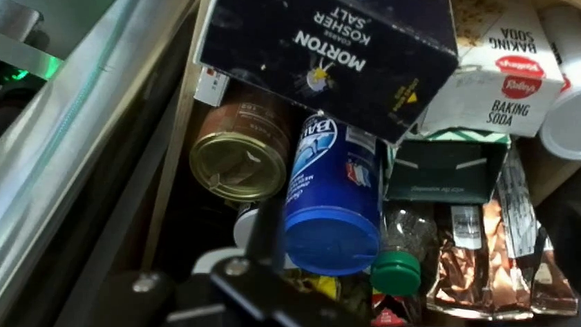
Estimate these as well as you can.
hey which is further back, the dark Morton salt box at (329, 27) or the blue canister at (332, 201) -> The blue canister
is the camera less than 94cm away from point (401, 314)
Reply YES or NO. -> YES
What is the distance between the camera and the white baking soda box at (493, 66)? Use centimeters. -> 33cm
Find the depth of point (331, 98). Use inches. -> 12in
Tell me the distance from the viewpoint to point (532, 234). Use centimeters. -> 40cm
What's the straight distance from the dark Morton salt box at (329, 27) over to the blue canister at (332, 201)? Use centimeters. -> 12cm
